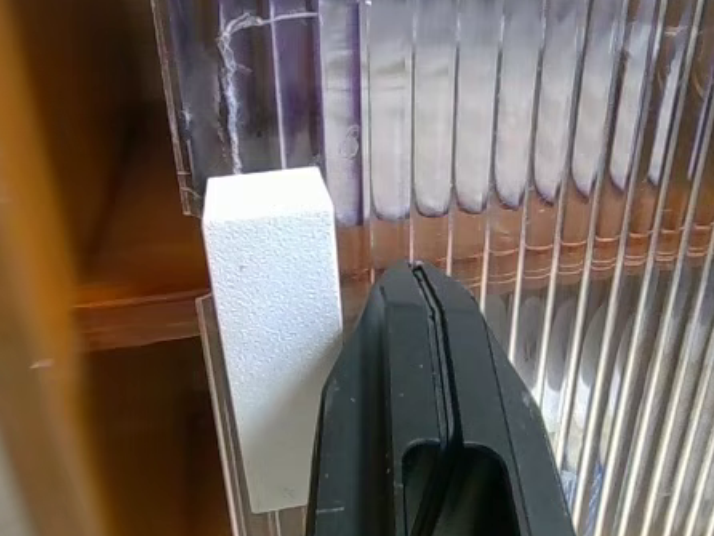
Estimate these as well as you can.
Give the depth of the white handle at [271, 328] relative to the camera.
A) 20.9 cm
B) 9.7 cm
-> B
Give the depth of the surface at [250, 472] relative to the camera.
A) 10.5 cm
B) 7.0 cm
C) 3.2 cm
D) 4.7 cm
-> A
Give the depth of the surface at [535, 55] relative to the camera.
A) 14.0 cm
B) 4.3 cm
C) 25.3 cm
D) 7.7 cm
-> A
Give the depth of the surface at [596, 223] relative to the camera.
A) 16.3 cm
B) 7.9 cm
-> A
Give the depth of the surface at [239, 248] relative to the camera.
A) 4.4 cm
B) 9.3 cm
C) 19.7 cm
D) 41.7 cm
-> B
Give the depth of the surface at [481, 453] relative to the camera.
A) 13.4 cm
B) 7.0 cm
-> B
